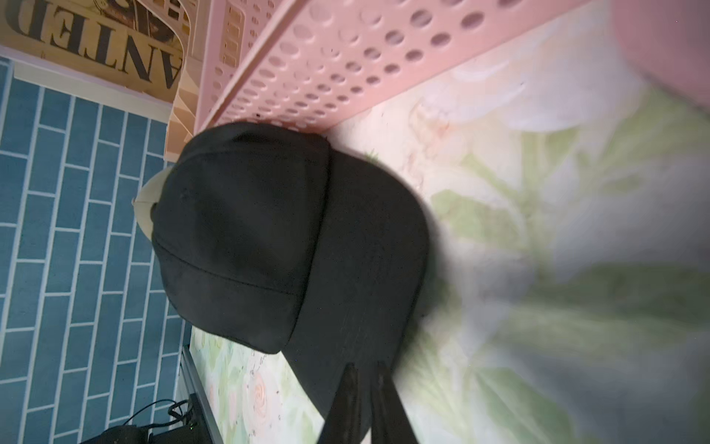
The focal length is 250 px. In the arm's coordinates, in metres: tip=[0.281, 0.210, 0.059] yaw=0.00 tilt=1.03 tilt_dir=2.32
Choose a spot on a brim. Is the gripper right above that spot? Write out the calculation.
Brim: pixel (368, 265)
Spot straight below the gripper: (430, 352)
Gap right in the image ≈ -0.027 m
Gap up in the image ≈ 0.041 m
Image right, in the arm's axes = (cos(yaw), sin(yaw)) = (cos(0.00), sin(0.00)) = (1.000, 0.000)
Image up, in the arm's axes = (-sin(yaw), cos(yaw)) = (0.000, 1.000)
Move = gap right × image right + gap up × image up = -0.027 × (1.000, 0.000) + 0.041 × (0.000, 1.000) = (-0.027, 0.041) m
Target = tip + move = (0.281, 0.210) + (-0.027, 0.041) = (0.254, 0.251) m
Distance to move = √((-0.027)² + 0.041²) = 0.049 m
Lined up (within 0.02 m)? 0.049 ≥ 0.02, so no
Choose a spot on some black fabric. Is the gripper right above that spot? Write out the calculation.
Black fabric: pixel (292, 236)
Spot straight below the gripper: (430, 352)
Gap right in the image ≈ -0.068 m
Gap up in the image ≈ 0.059 m
Image right, in the arm's axes = (cos(yaw), sin(yaw)) = (cos(0.00), sin(0.00)) = (1.000, 0.000)
Image up, in the arm's axes = (-sin(yaw), cos(yaw)) = (0.000, 1.000)
Move = gap right × image right + gap up × image up = -0.068 × (1.000, 0.000) + 0.059 × (0.000, 1.000) = (-0.068, 0.059) m
Target = tip + move = (0.281, 0.210) + (-0.068, 0.059) = (0.213, 0.269) m
Distance to move = √((-0.068)² + 0.059²) = 0.090 m
Lined up (within 0.02 m)? 0.090 ≥ 0.02, so no
